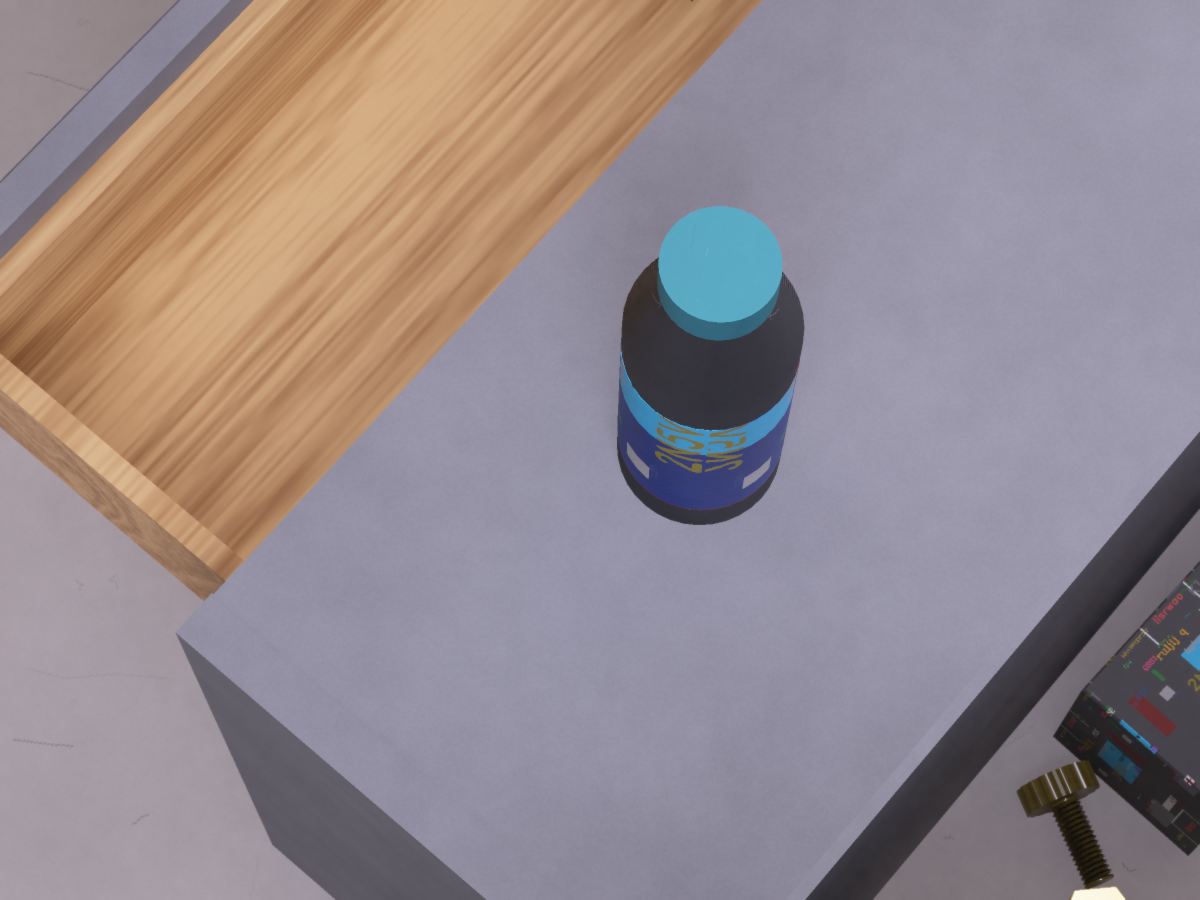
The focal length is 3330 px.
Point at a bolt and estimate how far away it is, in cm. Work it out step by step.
Location: (1069, 815)
Endpoints: (1050, 771), (1101, 883)
Size in pixels = √((1101 - 1050)² + (883 - 771)²) = 123 px
Real size ≈ 4.4 cm
Depth = focal length · real size / size in pixels = 3330 · 4.4 / 123 = 119.1 cm
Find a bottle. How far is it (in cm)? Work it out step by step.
Location: (708, 368)
Endpoints: (620, 359), (797, 371)
Size in pixels = √((797 - 620)² + (371 - 359)²) = 177 px
Real size ≈ 4.5 cm
Depth = focal length · real size / size in pixels = 3330 · 4.5 / 177 = 84.7 cm
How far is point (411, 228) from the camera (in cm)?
106.3
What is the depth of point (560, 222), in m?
0.962
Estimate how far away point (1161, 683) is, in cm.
116.4
